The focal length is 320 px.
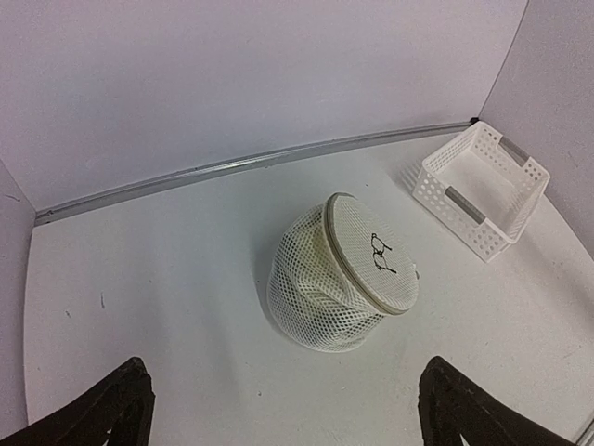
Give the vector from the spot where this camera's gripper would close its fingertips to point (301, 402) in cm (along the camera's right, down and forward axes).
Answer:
(1.5, 17.2, 24.9)

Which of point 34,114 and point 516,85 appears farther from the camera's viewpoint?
point 516,85

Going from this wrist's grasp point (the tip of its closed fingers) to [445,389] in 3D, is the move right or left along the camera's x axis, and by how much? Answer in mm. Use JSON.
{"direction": "right", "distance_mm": 47}

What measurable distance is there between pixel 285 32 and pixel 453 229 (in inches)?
17.34

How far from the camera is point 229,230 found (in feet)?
1.614

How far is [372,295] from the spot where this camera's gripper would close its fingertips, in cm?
22.6

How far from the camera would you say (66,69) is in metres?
0.358

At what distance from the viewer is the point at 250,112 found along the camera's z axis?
55.2 cm

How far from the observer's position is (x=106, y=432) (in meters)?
0.064

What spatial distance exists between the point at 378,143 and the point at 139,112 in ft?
1.610

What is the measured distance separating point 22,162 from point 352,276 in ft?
1.902

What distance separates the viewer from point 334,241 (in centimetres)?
31.7

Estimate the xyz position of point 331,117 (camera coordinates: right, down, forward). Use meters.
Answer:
(0.087, -0.206, 0.627)

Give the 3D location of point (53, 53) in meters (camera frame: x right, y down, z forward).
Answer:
(-0.345, -0.241, 0.330)

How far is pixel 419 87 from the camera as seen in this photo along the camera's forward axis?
25.24 inches

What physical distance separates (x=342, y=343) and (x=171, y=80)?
0.453 m

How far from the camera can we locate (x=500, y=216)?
1.793 feet

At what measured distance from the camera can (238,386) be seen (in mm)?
349

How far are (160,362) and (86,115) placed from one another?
1.305ft

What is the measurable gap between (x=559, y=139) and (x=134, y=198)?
95.9cm

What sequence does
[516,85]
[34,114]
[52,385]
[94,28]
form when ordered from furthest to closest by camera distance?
[516,85] > [34,114] > [94,28] > [52,385]

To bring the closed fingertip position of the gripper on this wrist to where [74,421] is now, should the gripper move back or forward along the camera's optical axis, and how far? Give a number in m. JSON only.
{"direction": "back", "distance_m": 0.041}

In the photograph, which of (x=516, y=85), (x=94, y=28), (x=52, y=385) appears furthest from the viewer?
(x=516, y=85)

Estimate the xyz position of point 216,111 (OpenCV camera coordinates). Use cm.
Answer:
(-12.8, -18.6, 52.7)

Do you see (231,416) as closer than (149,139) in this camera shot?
Yes

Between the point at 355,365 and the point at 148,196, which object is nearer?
the point at 355,365

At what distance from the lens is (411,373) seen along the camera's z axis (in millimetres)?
367
